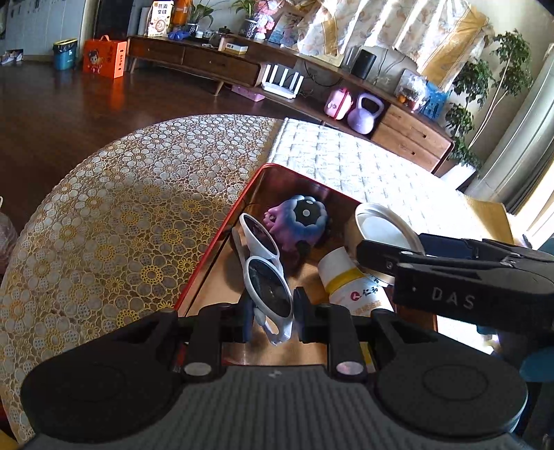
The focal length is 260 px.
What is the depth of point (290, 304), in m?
0.14
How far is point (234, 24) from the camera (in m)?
1.45
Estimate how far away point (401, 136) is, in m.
1.44
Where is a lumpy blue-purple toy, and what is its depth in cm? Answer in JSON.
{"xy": [298, 219], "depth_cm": 21.1}
